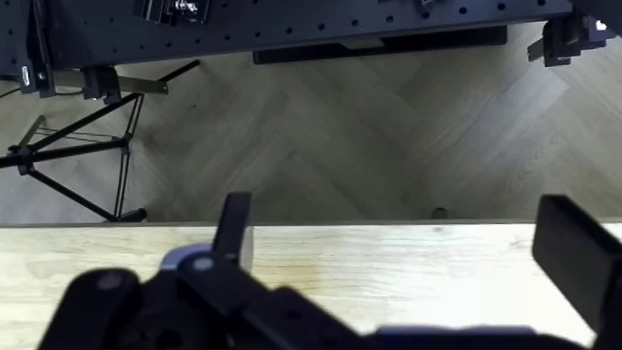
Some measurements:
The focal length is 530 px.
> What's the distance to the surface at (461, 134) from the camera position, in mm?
1264
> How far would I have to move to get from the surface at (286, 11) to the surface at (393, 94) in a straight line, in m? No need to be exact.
0.79
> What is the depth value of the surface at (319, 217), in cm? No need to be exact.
137
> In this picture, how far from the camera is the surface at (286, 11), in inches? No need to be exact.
21
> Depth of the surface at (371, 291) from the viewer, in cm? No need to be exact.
65
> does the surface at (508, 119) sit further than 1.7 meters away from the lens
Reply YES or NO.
NO
